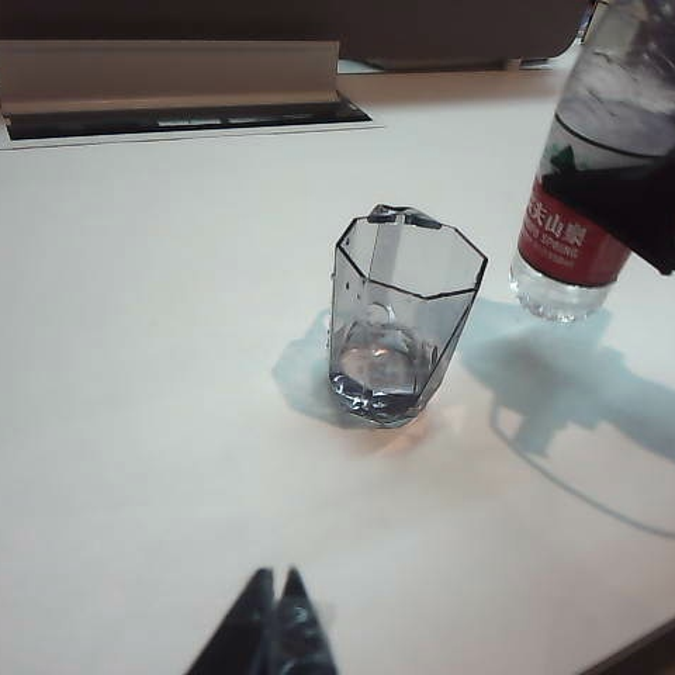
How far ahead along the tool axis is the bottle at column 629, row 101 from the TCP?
27.3 cm
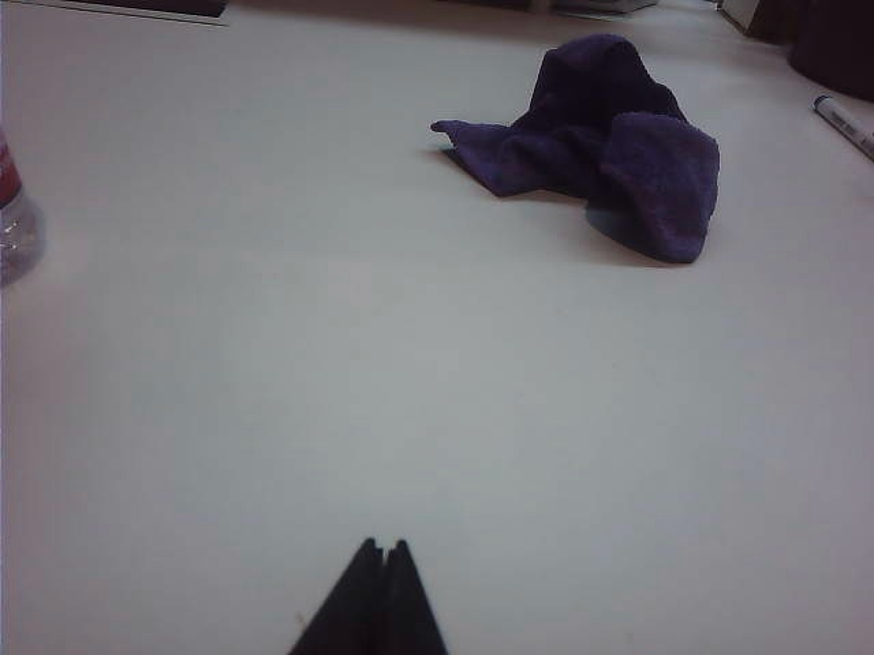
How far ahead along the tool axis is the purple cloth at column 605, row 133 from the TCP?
34.2 cm
